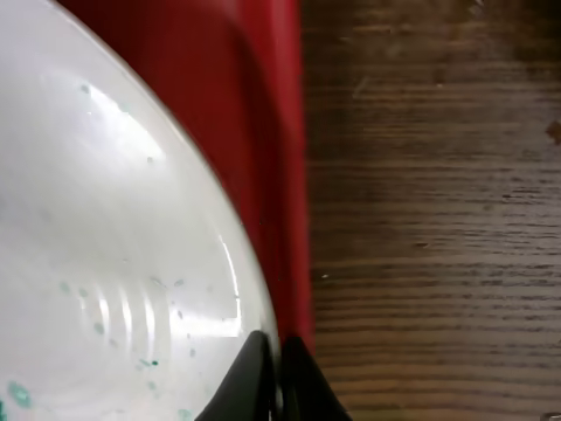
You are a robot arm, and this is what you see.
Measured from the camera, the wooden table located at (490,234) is 0.110 meters away.
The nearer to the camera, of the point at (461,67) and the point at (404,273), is the point at (461,67).
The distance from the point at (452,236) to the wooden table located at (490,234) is 0.010 meters.
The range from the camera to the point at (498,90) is 0.092 meters.
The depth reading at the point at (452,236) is 0.111 meters.
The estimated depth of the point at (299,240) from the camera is 0.111 meters.
